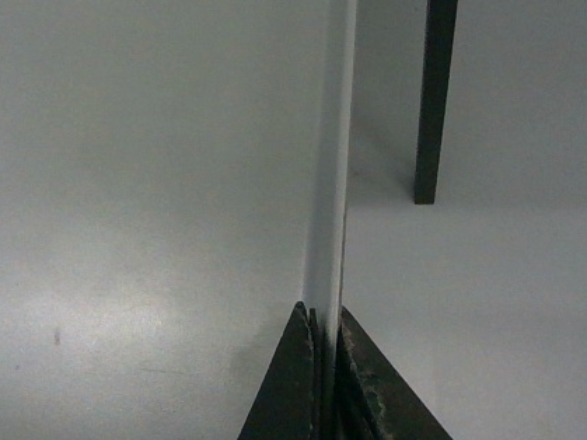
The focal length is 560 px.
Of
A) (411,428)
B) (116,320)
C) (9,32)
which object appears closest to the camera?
(411,428)

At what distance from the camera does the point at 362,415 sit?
3.00 inches

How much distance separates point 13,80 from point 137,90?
39 mm

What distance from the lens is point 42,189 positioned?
0.431ft

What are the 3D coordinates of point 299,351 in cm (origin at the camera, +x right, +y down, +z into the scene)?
(0.1, 2.0, 8.5)

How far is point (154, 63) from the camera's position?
0.457 ft

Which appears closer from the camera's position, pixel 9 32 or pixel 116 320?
pixel 116 320

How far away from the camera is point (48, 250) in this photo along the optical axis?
125mm

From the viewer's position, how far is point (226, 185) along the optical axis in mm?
122

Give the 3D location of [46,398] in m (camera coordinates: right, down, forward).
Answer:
(-0.050, 0.036, 0.113)

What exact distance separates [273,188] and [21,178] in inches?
2.54

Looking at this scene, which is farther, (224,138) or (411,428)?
(224,138)

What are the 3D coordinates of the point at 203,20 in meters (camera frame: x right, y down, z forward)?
(-0.023, -0.052, 0.142)

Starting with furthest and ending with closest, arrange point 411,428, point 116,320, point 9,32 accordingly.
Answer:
point 9,32
point 116,320
point 411,428

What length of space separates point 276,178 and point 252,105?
0.067 ft

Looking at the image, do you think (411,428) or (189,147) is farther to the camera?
(189,147)

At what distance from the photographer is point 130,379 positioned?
11.1 centimetres

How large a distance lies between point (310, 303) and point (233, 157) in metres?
0.038

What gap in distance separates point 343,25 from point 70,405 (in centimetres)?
10.2

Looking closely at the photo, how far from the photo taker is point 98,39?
0.481 ft

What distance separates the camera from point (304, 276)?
0.110 metres

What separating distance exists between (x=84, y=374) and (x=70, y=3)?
104mm

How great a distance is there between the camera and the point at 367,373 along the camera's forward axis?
0.081 meters
